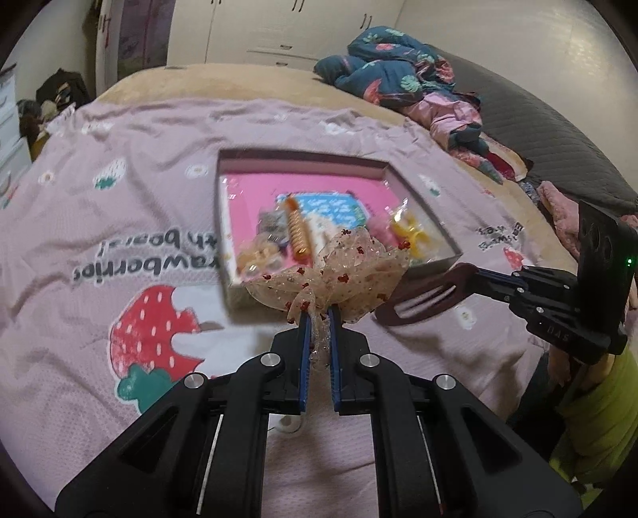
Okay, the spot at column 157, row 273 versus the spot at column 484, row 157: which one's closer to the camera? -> spot at column 157, row 273
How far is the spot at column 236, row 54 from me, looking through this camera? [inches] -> 67.3
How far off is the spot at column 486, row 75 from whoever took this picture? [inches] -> 45.6
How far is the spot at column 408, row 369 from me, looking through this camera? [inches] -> 8.2
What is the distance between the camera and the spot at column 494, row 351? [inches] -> 9.5
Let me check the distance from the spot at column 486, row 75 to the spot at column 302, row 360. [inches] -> 85.9
